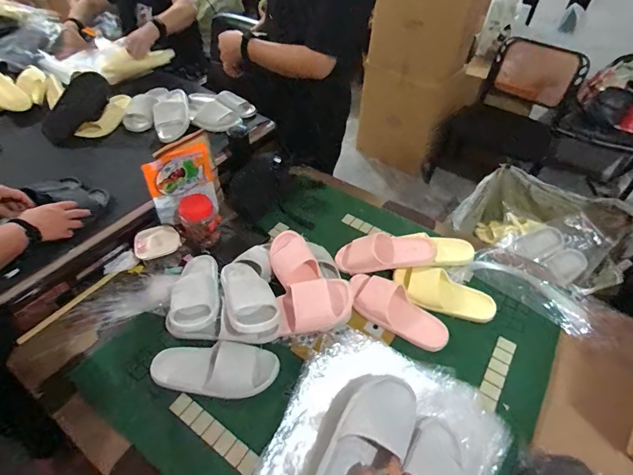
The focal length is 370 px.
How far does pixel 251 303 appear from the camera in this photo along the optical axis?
0.74 meters

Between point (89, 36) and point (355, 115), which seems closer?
point (89, 36)

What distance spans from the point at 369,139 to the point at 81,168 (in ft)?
5.51

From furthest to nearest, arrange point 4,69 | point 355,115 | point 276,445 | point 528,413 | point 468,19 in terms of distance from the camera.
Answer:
point 355,115 → point 468,19 → point 4,69 → point 528,413 → point 276,445

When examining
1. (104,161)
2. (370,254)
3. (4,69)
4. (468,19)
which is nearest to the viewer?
(370,254)

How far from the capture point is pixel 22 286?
31.06 inches

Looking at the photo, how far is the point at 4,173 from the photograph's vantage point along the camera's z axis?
105.4 cm

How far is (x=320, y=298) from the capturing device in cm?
79.9

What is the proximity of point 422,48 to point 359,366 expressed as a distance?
1856mm

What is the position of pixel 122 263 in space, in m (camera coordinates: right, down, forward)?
(-0.511, 0.069, 0.963)

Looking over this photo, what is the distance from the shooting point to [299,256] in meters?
0.84

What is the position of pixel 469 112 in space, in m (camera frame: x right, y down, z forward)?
(0.853, -0.699, 2.038)

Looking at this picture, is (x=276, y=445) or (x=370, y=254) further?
(x=370, y=254)

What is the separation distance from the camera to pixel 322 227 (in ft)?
3.50

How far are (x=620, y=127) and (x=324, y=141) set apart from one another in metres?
1.43

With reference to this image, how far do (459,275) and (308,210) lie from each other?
45.9 centimetres

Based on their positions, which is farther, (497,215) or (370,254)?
(497,215)

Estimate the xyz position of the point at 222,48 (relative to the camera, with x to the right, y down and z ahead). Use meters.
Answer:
(-0.263, -0.527, 1.020)

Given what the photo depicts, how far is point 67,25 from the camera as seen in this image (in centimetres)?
146.4

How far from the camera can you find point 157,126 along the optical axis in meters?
1.14

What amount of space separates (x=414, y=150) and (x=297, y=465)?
2000 millimetres

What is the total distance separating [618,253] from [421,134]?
1.36m

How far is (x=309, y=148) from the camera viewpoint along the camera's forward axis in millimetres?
1369
